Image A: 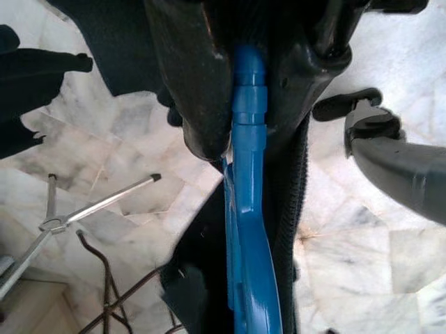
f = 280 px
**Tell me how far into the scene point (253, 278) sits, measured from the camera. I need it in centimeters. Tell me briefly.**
By my estimate, point (253, 278) is 6.6cm from the camera.

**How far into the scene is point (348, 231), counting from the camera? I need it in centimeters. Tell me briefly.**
The z-distance from the camera to point (348, 231) is 99.7cm.

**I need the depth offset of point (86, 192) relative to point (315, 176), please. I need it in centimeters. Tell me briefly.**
The depth of point (86, 192) exceeds that of point (315, 176) by 20.1cm.

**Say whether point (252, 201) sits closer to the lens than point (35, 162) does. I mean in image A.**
yes

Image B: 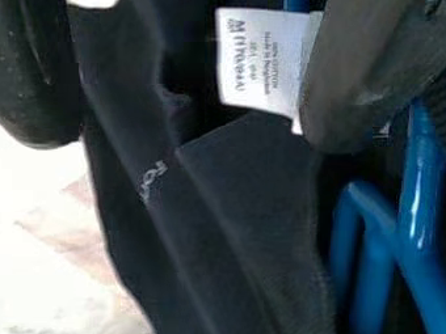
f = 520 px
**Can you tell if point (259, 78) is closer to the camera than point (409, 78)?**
no

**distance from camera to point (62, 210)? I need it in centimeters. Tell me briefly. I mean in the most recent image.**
The camera is separated from point (62, 210) by 93.2cm.

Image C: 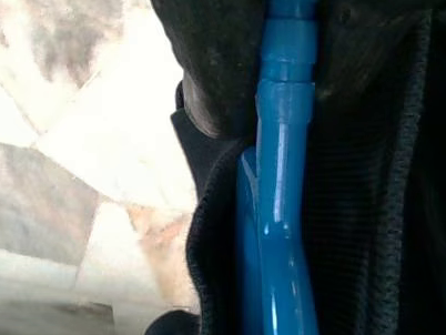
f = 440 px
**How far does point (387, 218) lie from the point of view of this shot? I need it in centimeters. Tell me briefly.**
The z-distance from the camera to point (387, 218) is 6.7cm.

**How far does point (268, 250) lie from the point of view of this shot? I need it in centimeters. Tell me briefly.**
The distance from the camera to point (268, 250) is 6.8cm.

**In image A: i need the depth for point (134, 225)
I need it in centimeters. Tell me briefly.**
The distance from the camera to point (134, 225) is 115.3cm.

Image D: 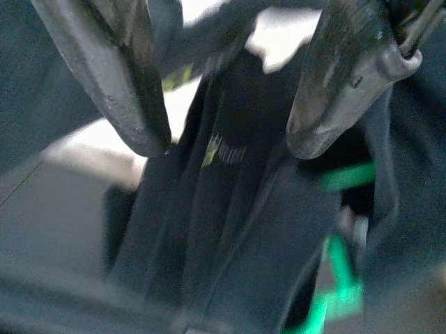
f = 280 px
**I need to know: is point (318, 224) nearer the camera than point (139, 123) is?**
no

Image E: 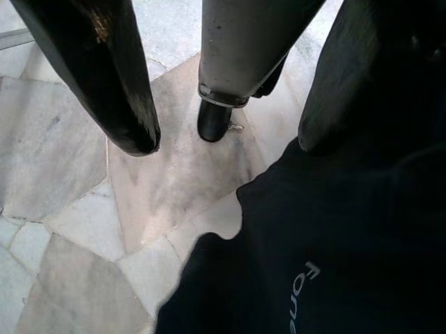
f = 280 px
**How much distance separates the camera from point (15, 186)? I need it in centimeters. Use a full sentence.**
Relative to the camera, point (15, 186) sits at a depth of 63.9cm.

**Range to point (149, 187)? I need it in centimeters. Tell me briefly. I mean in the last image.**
Measured from the camera, point (149, 187) is 63.3cm away.

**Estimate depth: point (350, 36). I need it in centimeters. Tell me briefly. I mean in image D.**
Point (350, 36) is at a depth of 6.2cm.

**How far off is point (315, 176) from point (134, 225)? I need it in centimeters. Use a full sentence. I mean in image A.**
The vector from point (134, 225) to point (315, 176) has a length of 74.1cm.

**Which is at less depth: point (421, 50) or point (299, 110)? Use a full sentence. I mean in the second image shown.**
Comparing point (421, 50) and point (299, 110), the smaller distance from the camera belongs to point (421, 50).

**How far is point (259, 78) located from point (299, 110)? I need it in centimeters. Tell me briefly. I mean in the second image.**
Point (259, 78) and point (299, 110) sit about 1.8cm from each other.

